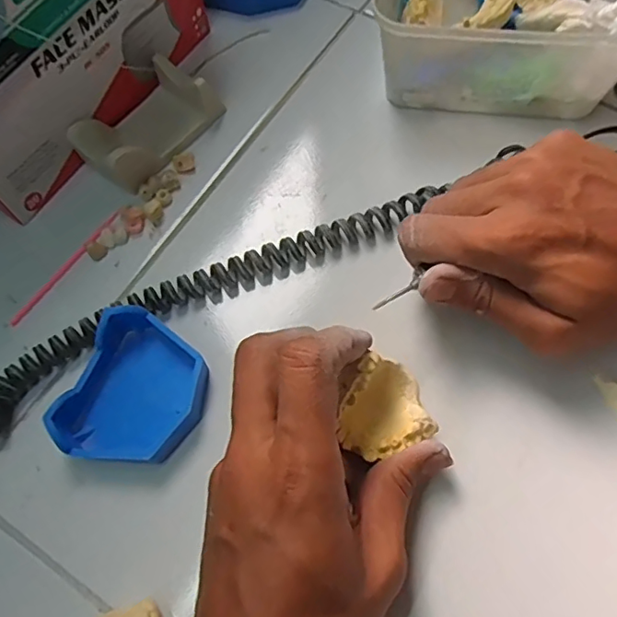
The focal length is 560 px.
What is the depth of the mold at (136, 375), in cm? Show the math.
Edge pixels: (152, 314), (71, 457)
True size: about 8.7 cm
Size in pixels = sqrt((152 - 71)^2 + (457 - 314)^2) = 164 px
Distance from the camera = focal length * true size / size in pixels = 560 * 8.7 / 164 = 29.7 cm
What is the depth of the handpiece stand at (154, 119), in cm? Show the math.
Edge pixels: (97, 171), (201, 77)
True size: about 9.1 cm
Size in pixels = sqrt((201 - 97)^2 + (171 - 77)^2) = 140 px
Distance from the camera = focal length * true size / size in pixels = 560 * 9.1 / 140 = 36.4 cm
